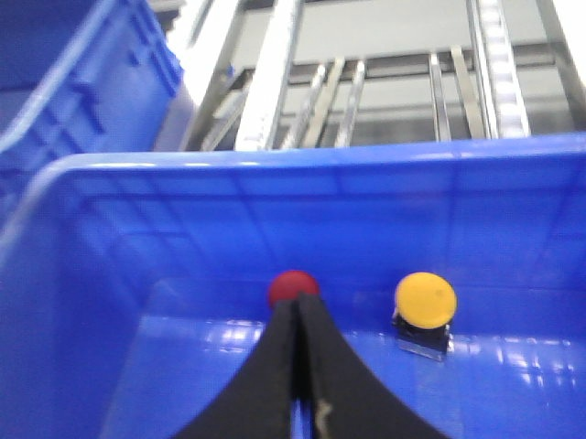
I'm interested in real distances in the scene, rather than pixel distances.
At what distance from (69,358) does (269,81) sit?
0.419m

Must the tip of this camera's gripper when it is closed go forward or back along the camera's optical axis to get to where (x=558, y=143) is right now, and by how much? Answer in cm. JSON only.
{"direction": "forward", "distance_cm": 11.9}

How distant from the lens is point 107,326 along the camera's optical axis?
0.357 metres

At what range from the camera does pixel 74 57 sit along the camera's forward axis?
0.395 meters

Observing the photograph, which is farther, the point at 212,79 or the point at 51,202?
the point at 212,79

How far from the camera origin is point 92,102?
1.386 ft

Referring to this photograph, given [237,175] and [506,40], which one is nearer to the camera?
[237,175]

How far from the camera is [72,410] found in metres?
0.320

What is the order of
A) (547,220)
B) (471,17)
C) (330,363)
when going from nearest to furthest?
(330,363) → (547,220) → (471,17)

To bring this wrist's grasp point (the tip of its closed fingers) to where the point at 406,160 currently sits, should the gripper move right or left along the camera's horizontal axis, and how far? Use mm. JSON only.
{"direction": "right", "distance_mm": 61}

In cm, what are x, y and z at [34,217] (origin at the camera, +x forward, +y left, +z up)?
(29.1, 16.9, -0.5)

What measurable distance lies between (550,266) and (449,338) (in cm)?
8.7

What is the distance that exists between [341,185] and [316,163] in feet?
0.075

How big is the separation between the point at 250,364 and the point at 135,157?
24.5 cm

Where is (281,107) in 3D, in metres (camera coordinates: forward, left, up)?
(0.586, 0.020, 0.134)

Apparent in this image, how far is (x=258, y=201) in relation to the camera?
0.991 ft

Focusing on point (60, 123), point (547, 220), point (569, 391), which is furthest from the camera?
point (60, 123)

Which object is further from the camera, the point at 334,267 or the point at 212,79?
the point at 212,79

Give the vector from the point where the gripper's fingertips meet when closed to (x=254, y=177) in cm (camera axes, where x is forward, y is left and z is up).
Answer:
(16.5, 2.8, 5.2)

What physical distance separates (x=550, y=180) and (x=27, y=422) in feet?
1.125

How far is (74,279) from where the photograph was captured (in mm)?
323

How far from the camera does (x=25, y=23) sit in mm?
596

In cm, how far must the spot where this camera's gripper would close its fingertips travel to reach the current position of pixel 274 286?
19.5

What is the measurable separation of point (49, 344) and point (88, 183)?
11.0 centimetres

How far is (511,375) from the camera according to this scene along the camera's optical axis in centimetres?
31.4

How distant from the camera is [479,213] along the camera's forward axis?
0.913 ft

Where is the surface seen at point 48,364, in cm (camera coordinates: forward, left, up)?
(29.9, 16.4, -10.2)
